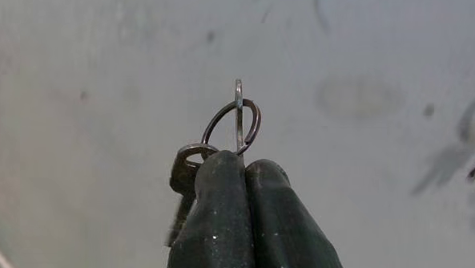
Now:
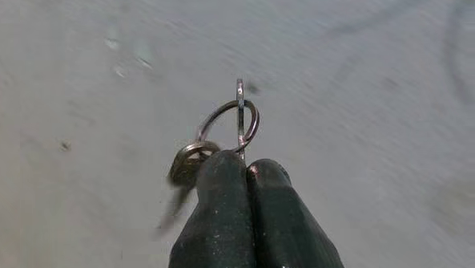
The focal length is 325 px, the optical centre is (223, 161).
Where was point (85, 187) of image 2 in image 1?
[98, 135]
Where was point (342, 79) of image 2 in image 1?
[267, 28]
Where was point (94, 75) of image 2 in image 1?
[107, 45]
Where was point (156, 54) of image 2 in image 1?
[151, 24]
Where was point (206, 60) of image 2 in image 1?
[184, 25]
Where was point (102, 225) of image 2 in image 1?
[111, 164]
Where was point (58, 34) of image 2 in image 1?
[80, 17]
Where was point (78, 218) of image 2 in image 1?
[93, 162]
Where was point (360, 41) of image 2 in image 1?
[275, 2]
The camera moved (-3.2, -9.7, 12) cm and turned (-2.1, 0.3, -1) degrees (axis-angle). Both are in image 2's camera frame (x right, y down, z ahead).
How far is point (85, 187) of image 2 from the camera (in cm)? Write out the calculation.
In image 1: (98, 135)
Lens distortion: small
Without the rotation = (98, 135) rotated by (2.1, -0.3, 1) degrees = (96, 121)
Parallax in y = 121 - 187 = -66 px
Pixels from centre = 121 - 161 = -40 px
Depth = (focal length * move down - pixels from centre * move ahead) / parallax = (325 * (-9.7) - (-40) * 12) / (-66) = (-3152.5 - (-480)) / (-66) = -2672.5 / (-66) = 40.5 cm
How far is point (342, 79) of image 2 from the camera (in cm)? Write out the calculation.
In image 1: (267, 28)
Lens distortion: small
Without the rotation = (267, 28) rotated by (2.1, -0.3, 1) degrees = (268, 15)
Parallax in x = 268 - 342 = -74 px
Pixels from centre = 268 - 223 = 45 px
Depth = (focal length * move right - pixels from centre * move ahead) / parallax = (325 * (-3.2) - 45 * 12) / (-74) = (-1040 - 540) / (-74) = -1580 / (-74) = 21.4 cm
